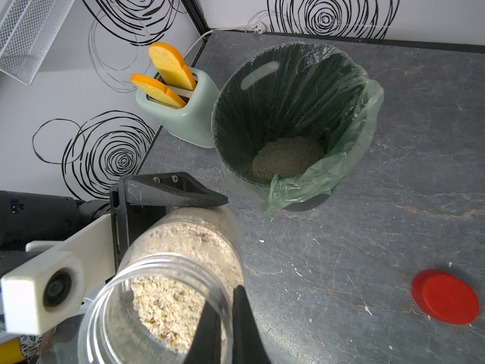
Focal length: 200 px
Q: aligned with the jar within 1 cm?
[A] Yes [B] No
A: B
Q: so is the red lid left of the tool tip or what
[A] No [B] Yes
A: A
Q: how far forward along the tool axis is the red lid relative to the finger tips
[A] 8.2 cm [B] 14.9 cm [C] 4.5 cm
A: B
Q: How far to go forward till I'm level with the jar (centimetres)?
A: 1.8 cm.
